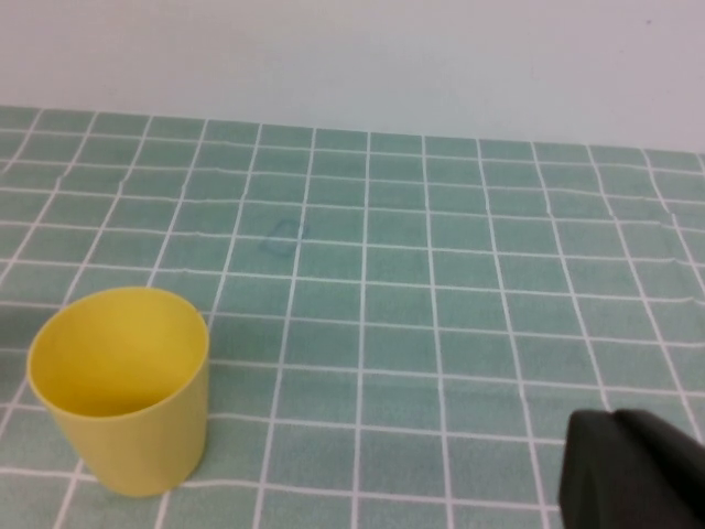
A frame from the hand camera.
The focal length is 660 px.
What's the depth of the yellow cup in this frame?
=> Roughly 13.9 inches from the viewpoint.
Is the yellow cup more than 7.3 inches in width?
=> no
